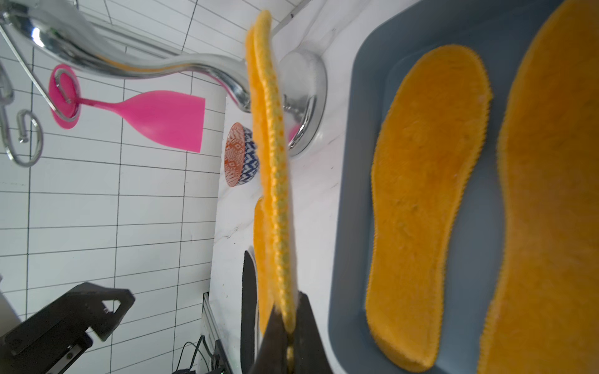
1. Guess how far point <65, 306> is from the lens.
216 mm
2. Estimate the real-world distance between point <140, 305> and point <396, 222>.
815 mm
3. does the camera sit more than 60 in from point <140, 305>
No
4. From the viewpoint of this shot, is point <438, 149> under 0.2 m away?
Yes
